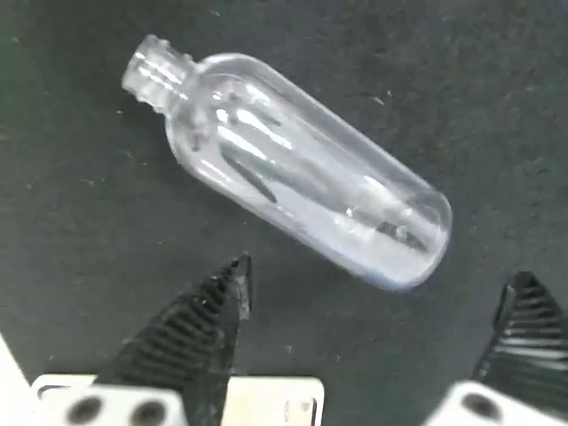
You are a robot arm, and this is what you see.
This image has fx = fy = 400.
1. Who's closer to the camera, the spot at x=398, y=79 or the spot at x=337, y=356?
the spot at x=398, y=79
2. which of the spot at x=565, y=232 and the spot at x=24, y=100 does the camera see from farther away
the spot at x=565, y=232
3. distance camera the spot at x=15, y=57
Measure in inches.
4.7 inches
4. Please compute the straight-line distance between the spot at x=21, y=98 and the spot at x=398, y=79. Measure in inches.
4.7 inches
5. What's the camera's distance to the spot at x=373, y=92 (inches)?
5.2 inches
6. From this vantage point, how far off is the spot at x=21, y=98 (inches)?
5.0 inches
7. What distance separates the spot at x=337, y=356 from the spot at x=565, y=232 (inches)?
4.5 inches
